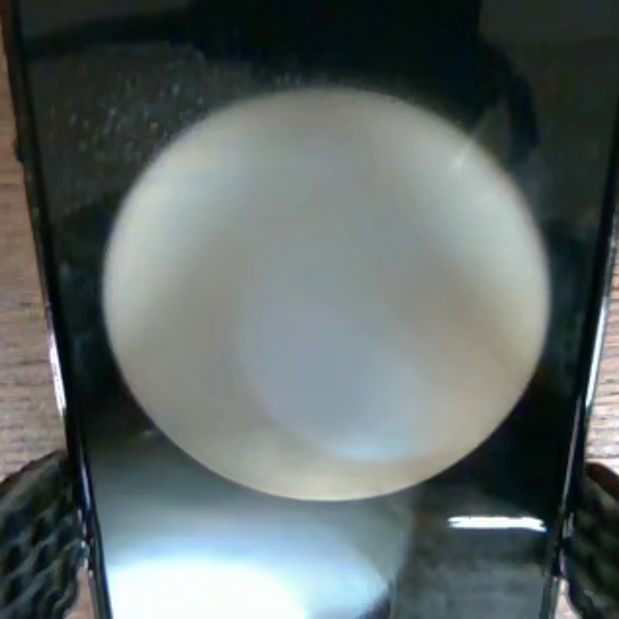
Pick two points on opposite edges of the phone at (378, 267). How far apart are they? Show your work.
Physical size: about 7.4 cm
Opposite edges: (41, 267), (610, 267)
Size in pixels = 610 - 41 = 569 px
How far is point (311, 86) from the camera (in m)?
0.07
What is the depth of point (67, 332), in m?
0.08
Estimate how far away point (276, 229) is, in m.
0.08
